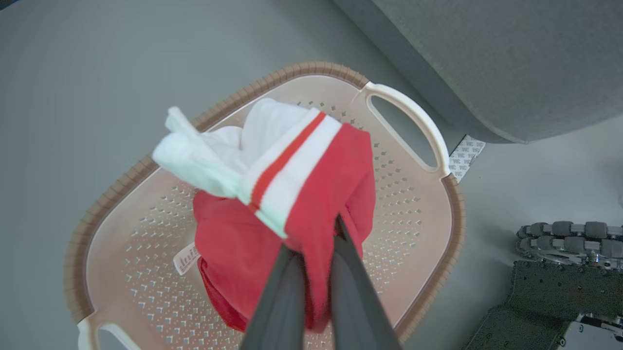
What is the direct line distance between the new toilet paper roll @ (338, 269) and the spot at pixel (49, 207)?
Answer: Not in this picture
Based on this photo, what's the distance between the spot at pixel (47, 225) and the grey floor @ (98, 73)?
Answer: ~21.7 cm
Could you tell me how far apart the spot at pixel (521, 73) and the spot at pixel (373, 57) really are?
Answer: ~22.0 cm
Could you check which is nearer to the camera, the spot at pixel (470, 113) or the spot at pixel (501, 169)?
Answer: The spot at pixel (470, 113)
